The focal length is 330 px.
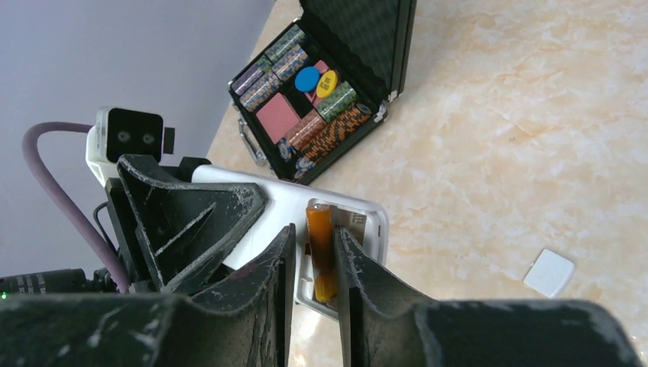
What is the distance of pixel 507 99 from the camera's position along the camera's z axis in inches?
18.16

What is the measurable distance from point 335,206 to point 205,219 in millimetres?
80

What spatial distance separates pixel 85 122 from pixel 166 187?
48.4 cm

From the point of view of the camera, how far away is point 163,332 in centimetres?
3.5

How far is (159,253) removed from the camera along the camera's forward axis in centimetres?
18.3

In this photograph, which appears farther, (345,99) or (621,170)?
(345,99)

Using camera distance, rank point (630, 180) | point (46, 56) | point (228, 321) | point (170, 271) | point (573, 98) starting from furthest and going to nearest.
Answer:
point (46, 56) → point (573, 98) → point (630, 180) → point (170, 271) → point (228, 321)

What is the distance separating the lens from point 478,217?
43.5 cm

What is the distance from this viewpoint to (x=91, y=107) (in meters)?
0.55

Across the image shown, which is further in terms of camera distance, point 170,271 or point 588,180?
point 588,180

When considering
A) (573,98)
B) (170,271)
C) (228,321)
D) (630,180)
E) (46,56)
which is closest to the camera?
(228,321)

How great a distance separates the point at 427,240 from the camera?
1.497 ft

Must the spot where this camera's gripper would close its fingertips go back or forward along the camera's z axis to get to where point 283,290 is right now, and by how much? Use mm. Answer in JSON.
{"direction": "back", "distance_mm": 38}

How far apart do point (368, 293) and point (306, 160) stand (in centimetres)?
47.7

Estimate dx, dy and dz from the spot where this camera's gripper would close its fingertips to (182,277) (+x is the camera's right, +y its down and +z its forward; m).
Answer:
(-0.070, 0.027, 0.022)

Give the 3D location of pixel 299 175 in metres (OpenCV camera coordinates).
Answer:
(-0.042, -0.017, 0.549)

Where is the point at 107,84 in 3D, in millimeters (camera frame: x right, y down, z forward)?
(-370, -173, 558)

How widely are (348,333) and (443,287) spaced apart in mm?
375

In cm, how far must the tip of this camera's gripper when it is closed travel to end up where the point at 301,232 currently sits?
0.6

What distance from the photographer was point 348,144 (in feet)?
1.72

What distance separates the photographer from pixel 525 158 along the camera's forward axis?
430 mm

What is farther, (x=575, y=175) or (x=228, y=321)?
(x=575, y=175)

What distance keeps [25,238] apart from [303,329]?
0.46 m

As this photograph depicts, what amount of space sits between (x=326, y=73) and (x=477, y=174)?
299 millimetres

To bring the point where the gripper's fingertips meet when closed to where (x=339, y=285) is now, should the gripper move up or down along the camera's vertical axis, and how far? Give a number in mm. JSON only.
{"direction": "down", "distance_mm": 19}

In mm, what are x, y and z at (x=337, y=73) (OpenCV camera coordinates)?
(22, -189, 559)

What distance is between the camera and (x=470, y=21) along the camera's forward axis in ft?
1.71
